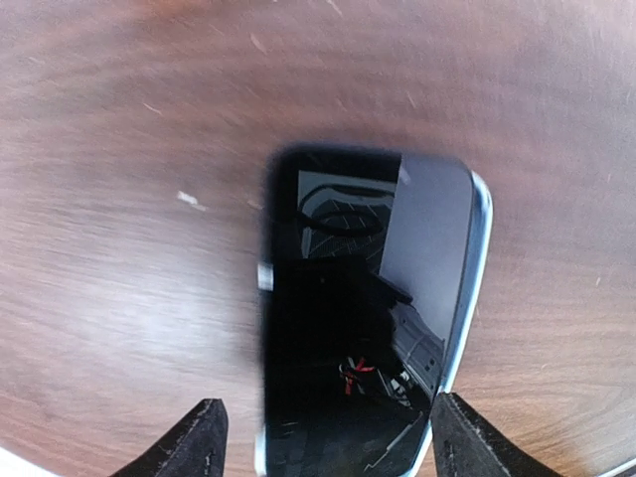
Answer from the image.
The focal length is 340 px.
How far does the TCP still need to travel forward to reach the level of the phone at (368, 308), in cm? Roughly 4.5cm.
Which horizontal and vertical shift centers the end effector on the phone at (368, 308), in cm? Slide 1.6cm to the right and 0.9cm up.
